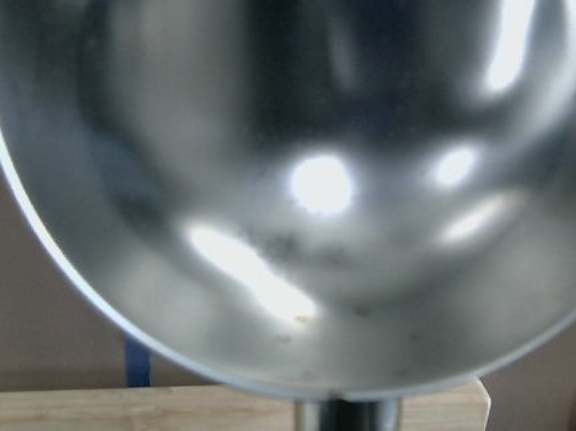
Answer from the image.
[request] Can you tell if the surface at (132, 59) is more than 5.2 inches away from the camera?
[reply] no
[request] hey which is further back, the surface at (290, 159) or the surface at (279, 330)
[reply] the surface at (290, 159)
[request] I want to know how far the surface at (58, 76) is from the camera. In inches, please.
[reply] That's 3.7 inches.
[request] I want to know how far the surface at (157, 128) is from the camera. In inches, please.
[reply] It's roughly 4.3 inches from the lens.
